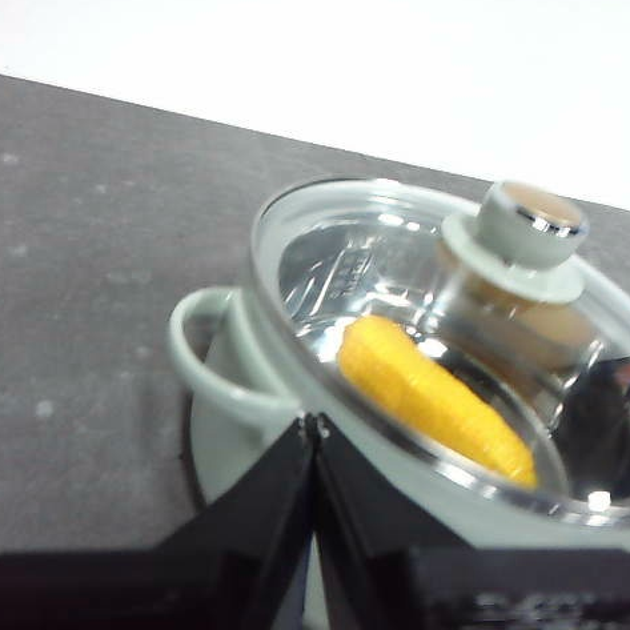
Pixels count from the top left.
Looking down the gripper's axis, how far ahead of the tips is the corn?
7.5 in
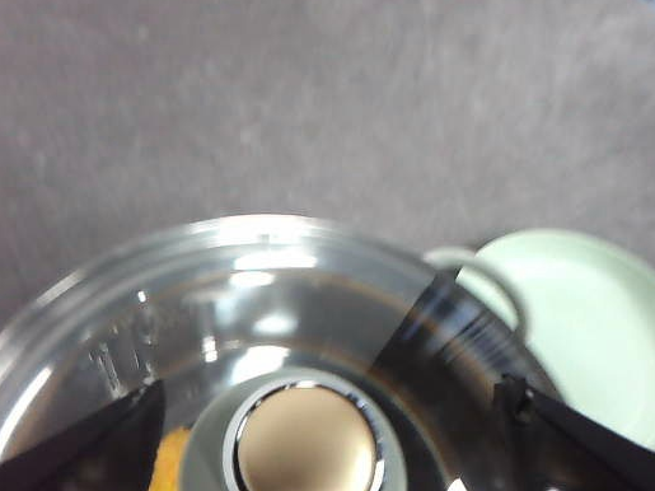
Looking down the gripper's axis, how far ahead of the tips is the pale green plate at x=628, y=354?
10.6 in
